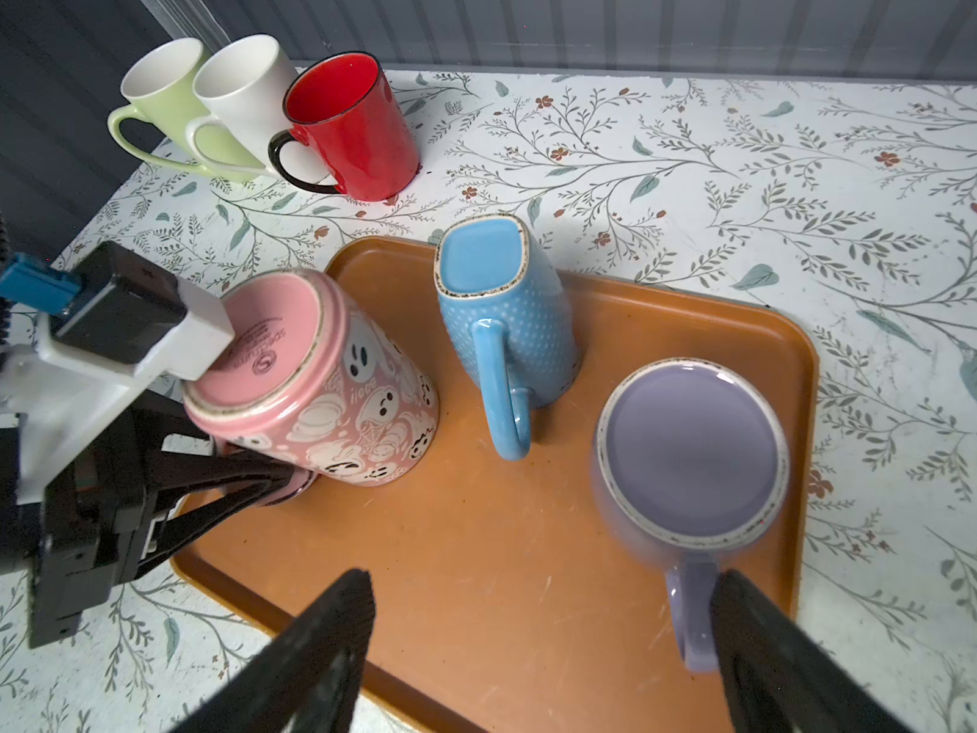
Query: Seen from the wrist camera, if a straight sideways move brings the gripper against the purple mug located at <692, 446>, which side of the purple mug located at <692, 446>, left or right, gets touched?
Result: Left
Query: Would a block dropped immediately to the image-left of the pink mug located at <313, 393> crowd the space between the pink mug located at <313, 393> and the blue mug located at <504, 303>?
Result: No
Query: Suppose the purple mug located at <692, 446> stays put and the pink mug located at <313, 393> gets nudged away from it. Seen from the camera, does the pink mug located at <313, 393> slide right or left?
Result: Left
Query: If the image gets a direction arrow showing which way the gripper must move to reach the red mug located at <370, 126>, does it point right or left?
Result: Left
